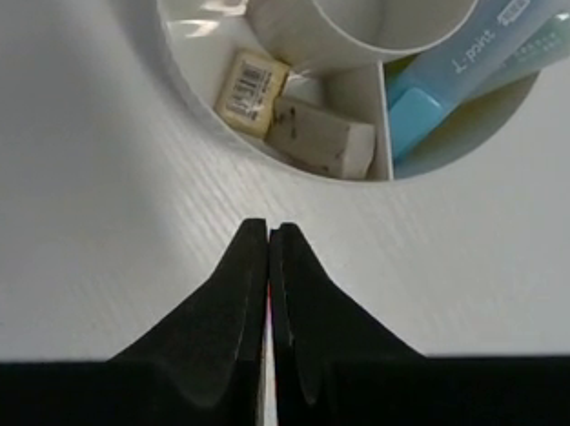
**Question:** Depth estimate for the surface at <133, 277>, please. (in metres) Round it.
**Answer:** It's 0.33 metres away.

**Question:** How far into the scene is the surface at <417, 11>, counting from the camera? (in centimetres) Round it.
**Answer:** About 25 centimetres.

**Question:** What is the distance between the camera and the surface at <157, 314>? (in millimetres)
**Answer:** Roughly 331 millimetres.

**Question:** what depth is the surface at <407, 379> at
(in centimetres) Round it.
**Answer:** I'd say 3 centimetres.

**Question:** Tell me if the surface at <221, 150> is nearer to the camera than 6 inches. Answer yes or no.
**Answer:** no

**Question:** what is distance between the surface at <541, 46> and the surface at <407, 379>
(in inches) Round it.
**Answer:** About 9 inches, straight-line.

